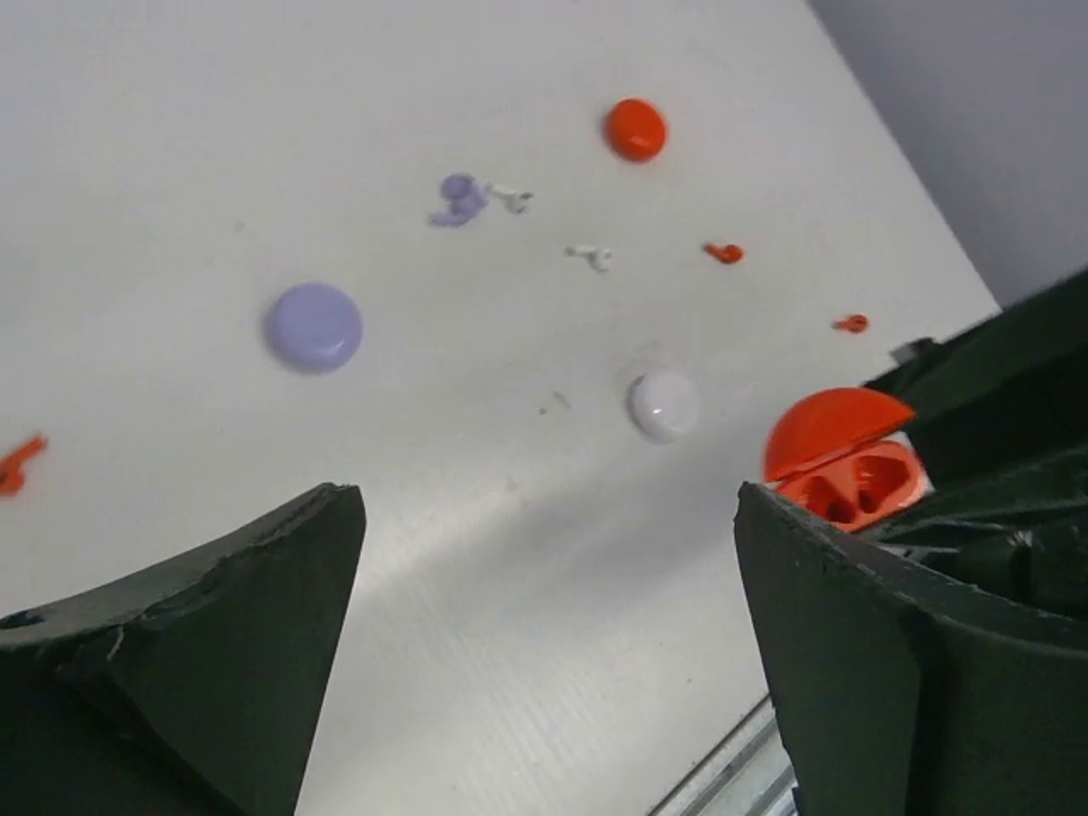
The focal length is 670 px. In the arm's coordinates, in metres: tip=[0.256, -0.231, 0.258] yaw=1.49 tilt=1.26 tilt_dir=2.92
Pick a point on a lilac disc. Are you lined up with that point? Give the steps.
Lilac disc: at (315, 323)
Going straight down, the gripper lands at: (369, 589)
Error right in the picture ≈ -0.047 m
Error up in the picture ≈ 0.137 m
Picture right, in the arm's axes = (cos(yaw), sin(yaw)) = (cos(1.49), sin(1.49)) = (0.081, 0.997)
Picture up, in the arm's axes = (-sin(yaw), cos(yaw)) = (-0.997, 0.081)
Move = error right * picture right + error up * picture up = -0.047 * (0.081, 0.997) + 0.137 * (-0.997, 0.081) = (-0.140, -0.036) m
New position = tip + move = (0.256, -0.231) + (-0.140, -0.036) = (0.116, -0.267) m
Length of the move = sqrt((-0.140)^2 + (-0.036)^2) = 0.145 m
Lined up (within 0.02 m)? 0.145 >= 0.02, so no
